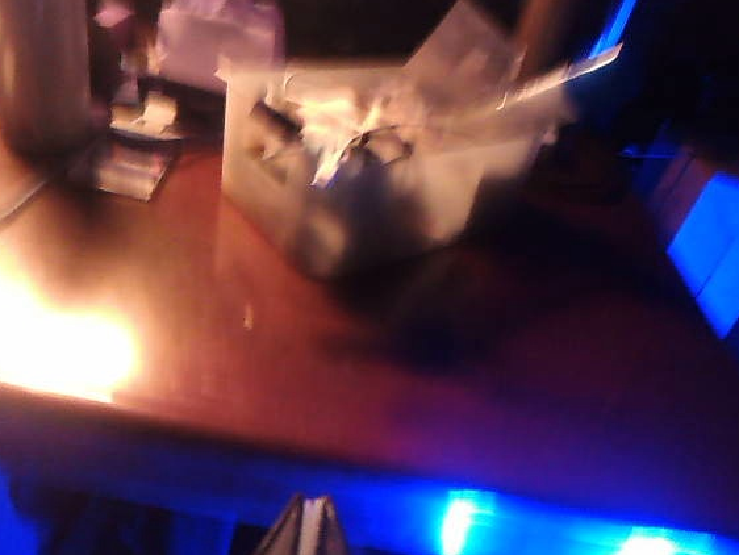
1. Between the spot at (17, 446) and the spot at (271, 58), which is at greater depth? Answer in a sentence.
Ranking the spot at (17, 446) and the spot at (271, 58) by depth, the farther comes out as the spot at (271, 58).
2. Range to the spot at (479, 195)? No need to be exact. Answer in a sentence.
The spot at (479, 195) appears at a camera distance of 45 cm.
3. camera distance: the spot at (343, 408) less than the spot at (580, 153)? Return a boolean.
True
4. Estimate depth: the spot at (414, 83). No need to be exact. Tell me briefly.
The depth of the spot at (414, 83) is 52 cm.
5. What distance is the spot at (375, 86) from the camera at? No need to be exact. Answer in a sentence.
From the look of it, the spot at (375, 86) is 50 cm from the camera.
